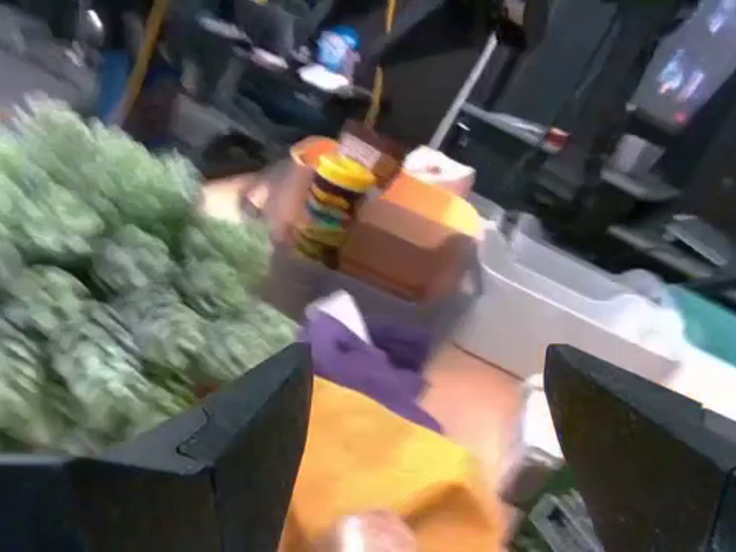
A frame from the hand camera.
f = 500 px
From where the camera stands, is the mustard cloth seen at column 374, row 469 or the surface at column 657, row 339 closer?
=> the mustard cloth seen at column 374, row 469
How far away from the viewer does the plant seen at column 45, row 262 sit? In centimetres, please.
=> 15.5 cm
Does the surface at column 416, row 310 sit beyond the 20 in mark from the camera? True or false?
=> false
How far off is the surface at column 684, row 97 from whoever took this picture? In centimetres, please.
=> 117.4 cm
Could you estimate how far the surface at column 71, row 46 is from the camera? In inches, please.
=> 133.9 in
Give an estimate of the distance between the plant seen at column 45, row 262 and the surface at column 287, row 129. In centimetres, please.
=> 300.5 cm
